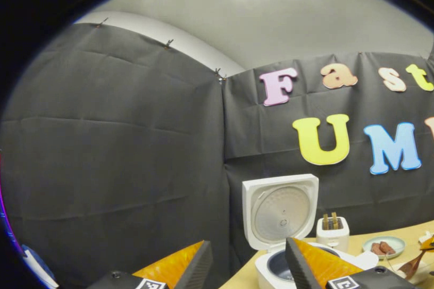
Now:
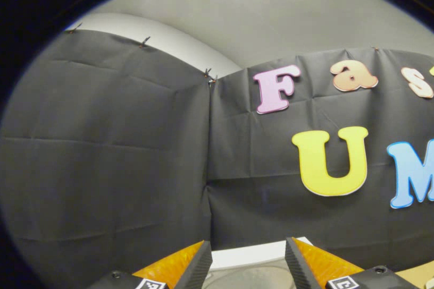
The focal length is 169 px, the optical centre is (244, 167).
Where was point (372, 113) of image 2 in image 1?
[353, 104]
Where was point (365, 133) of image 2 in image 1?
[347, 118]
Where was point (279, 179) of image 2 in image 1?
[284, 154]
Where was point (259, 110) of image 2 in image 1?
[265, 103]
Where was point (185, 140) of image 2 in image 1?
[207, 127]
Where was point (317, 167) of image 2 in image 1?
[312, 144]
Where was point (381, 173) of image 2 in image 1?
[361, 148]
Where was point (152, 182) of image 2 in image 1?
[184, 158]
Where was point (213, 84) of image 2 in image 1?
[223, 82]
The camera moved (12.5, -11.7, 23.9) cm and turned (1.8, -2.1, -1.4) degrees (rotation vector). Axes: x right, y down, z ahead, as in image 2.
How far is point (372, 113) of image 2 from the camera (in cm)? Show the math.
Match in image 1: (353, 104)
Lens distortion: too large to triangulate
Depth ≈ 58.9 cm
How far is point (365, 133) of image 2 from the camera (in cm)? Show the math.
Match in image 1: (347, 118)
Lens distortion: too large to triangulate
Depth ≈ 60.3 cm
